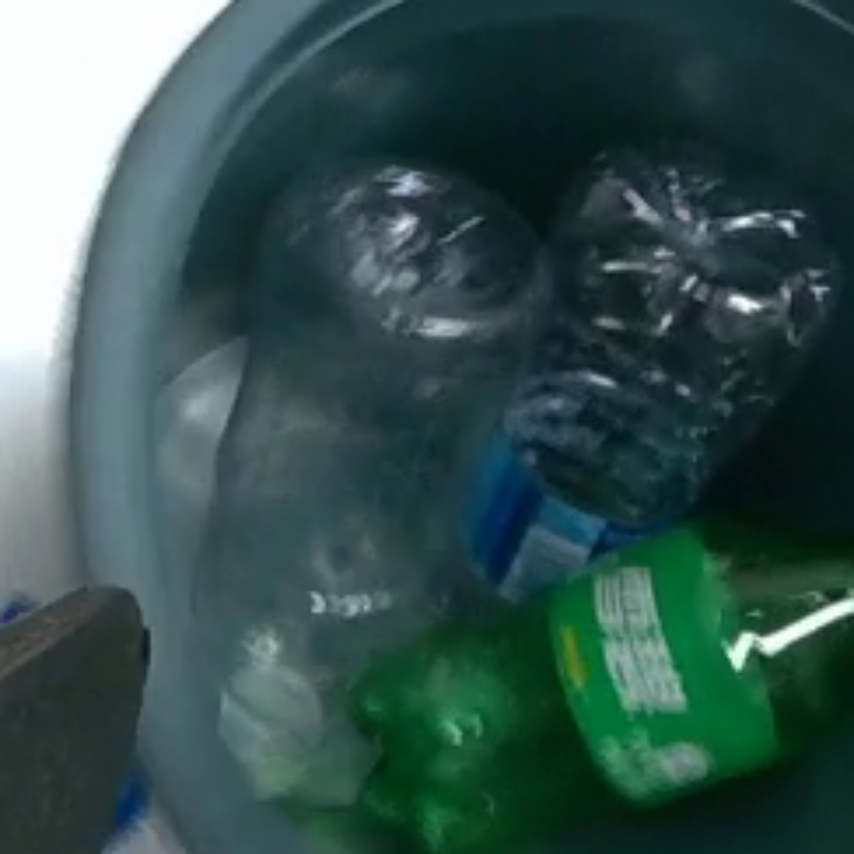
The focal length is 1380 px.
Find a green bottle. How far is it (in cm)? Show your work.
Position in the image: (680, 666)
Edges: (622, 551), (706, 785)
Apparent span = sqrt((706 - 622)^2 + (785 - 551)^2) = 249 px
Physical span: about 5.7 cm
Distance = focal length * physical span / apparent span = 1380 * 5.7 / 249 = 31.6 cm
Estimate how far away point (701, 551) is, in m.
0.320
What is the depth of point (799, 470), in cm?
38.0
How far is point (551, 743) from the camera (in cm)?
33.6
